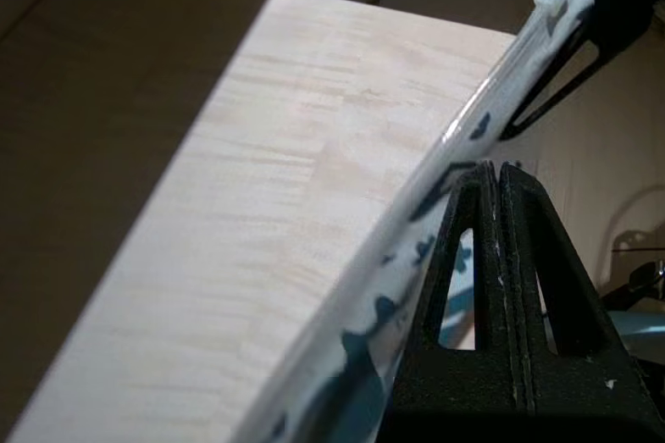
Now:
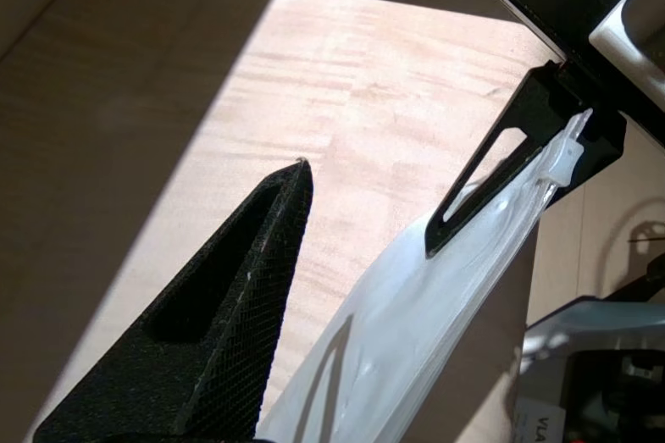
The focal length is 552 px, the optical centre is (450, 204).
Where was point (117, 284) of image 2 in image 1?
[104, 284]
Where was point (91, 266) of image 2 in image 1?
[78, 265]
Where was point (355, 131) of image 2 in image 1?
[348, 137]
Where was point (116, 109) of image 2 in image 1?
[107, 107]
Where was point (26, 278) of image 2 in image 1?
[11, 276]
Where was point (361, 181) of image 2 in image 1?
[353, 187]
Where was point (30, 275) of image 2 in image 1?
[14, 273]
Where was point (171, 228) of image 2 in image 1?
[161, 229]
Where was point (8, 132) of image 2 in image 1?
out of view
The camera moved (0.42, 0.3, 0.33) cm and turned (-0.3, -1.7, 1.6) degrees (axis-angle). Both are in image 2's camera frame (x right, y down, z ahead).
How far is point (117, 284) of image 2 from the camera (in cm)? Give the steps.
Same point in image 1: (104, 284)
Lens distortion: small
Corrected for the turn = (104, 284) rotated by (0.3, 1.7, -1.6) degrees = (129, 289)
Disparity in x = 129 - 117 = 12 px
Pixels from centre = 129 - 450 = -321 px
Depth = (focal length × move right - pixels from centre × move ahead) / disparity = (552 × 0.42 - (-321) × 0.33) / 12 = (231.84 - (-105.93)) / 12 = 337.77 / 12 = 28.1 cm
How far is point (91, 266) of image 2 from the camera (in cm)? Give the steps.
Same point in image 1: (78, 265)
Lens distortion: small
Corrected for the turn = (78, 265) rotated by (0.3, 1.7, -1.6) degrees = (103, 271)
Disparity in x = 103 - 91 = 12 px
Pixels from centre = 103 - 450 = -347 px
Depth = (focal length × move right - pixels from centre × move ahead) / disparity = (552 × 0.42 - (-347) × 0.33) / 12 = (231.84 - (-114.51)) / 12 = 346.35 / 12 = 28.9 cm
